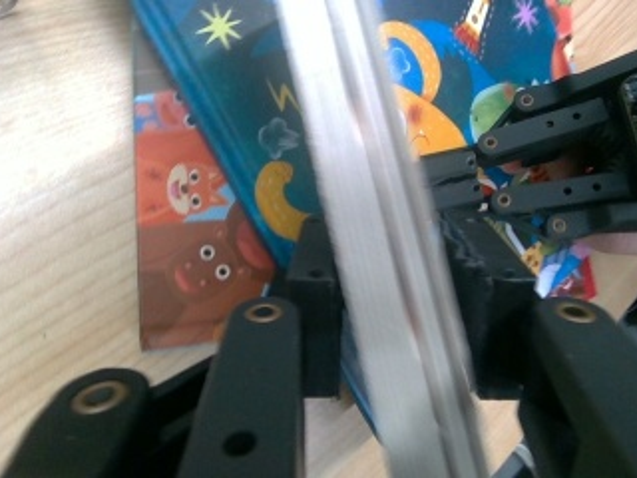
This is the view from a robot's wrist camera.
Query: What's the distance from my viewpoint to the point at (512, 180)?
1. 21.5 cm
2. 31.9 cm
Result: 1.
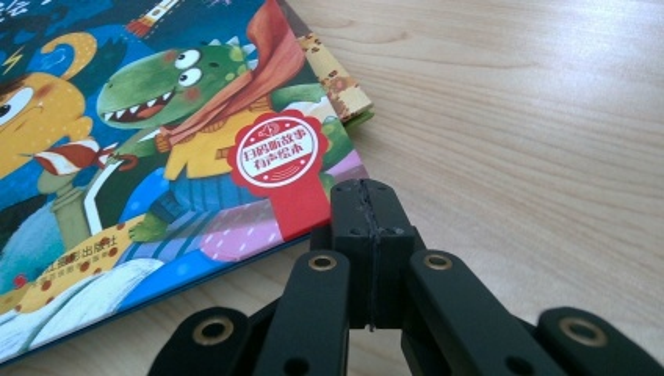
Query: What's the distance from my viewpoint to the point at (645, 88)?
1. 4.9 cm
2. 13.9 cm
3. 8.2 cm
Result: 2.
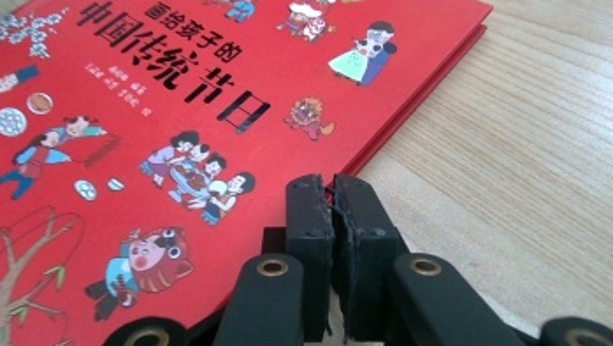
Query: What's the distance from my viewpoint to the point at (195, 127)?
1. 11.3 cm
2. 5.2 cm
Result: 1.
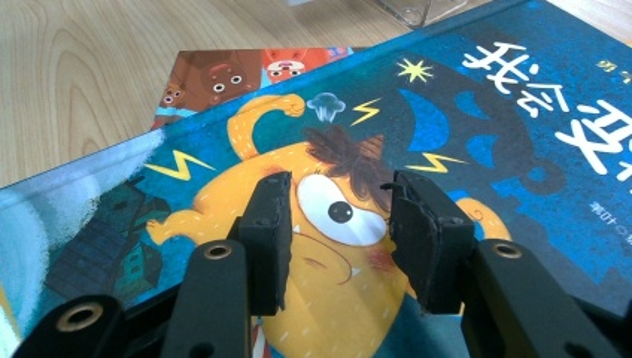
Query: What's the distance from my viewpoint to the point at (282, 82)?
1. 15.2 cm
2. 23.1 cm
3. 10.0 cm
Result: 1.
